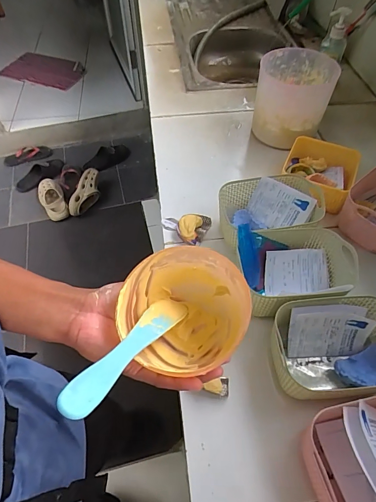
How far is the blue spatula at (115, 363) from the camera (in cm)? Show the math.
Edges: (62, 416), (177, 301)
Actual size ≈ 13.9 cm
Size in pixels = √((177 - 62)² + (416 - 301)²) = 163 px
Focal length ≈ 340 px
Depth = focal length · actual size / size in pixels = 340 · 13.9 / 163 = 29.0 cm
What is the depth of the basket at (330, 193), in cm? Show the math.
Edges: (288, 153), (352, 185)
Actual size ≈ 14.5 cm
Size in pixels = √((352 - 288)² + (185 - 153)²) = 72 px
Depth = focal length · actual size / size in pixels = 340 · 14.5 / 72 = 68.5 cm
